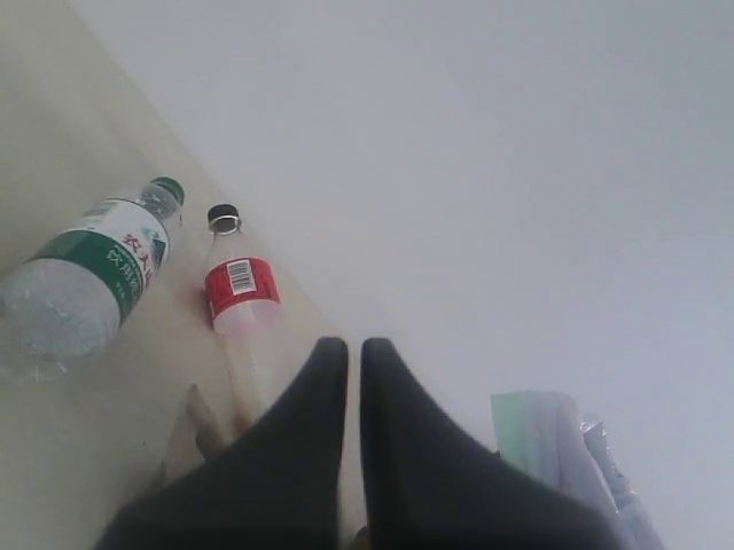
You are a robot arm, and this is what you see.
**Which is at a greater distance from the camera, the green-capped bottle at (86,281) or the point at (117,180)?**
That's the point at (117,180).

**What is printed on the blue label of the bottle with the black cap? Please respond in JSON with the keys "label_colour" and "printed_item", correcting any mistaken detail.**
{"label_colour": "red, not blue", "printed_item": "barcode"}

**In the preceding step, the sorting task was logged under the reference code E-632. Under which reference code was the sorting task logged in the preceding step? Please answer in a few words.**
Reference code E-632

**Is it more than 1400 mm from the camera to the point at (621,118)? True or false?**
False.

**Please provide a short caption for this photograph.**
Plastic bottles before a robotic gripper

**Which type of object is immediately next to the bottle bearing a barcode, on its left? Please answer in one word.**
Bottle

**Report the point-to-point distance between the point at (557,157) and the green-capped bottle at (86,281). No need to be exact.**
Straight line: 508 mm.

